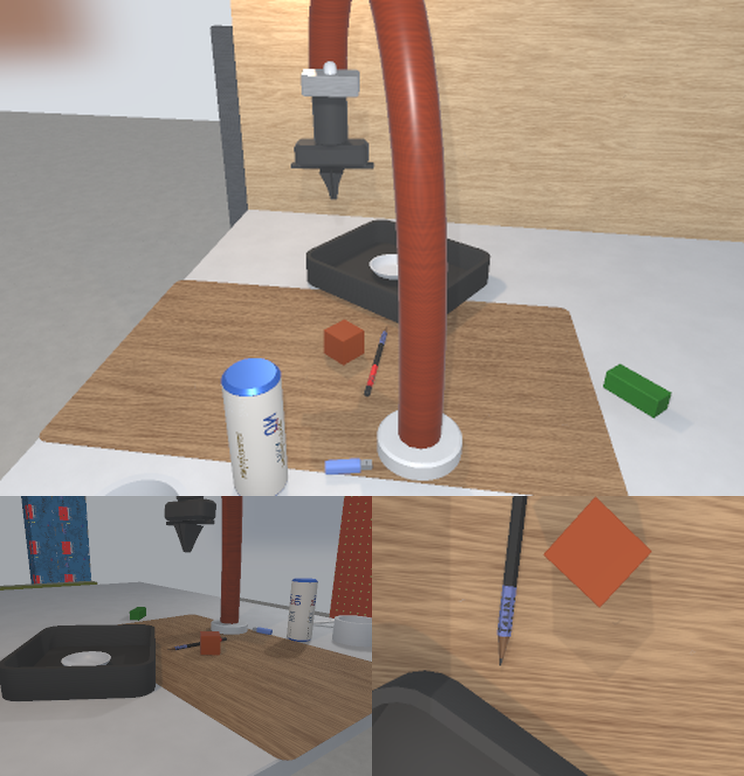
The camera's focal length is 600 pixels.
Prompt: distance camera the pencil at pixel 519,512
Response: 32.8 cm

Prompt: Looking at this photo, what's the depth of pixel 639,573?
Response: 33.3 cm

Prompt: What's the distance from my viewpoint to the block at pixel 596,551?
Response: 29.6 cm

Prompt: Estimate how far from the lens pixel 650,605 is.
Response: 33.4 cm

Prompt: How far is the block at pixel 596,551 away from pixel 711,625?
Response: 8.3 cm

